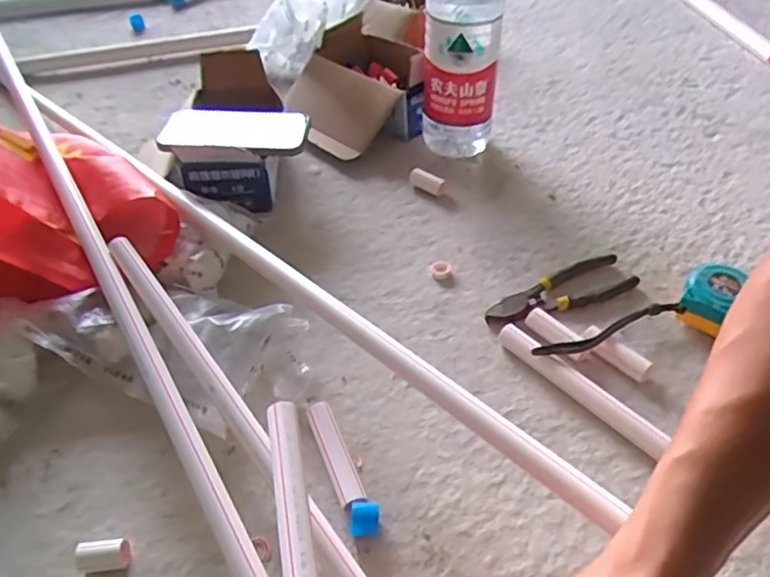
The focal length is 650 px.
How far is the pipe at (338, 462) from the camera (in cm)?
51.0
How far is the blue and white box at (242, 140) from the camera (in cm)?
82.9
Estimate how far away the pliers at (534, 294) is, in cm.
63.7
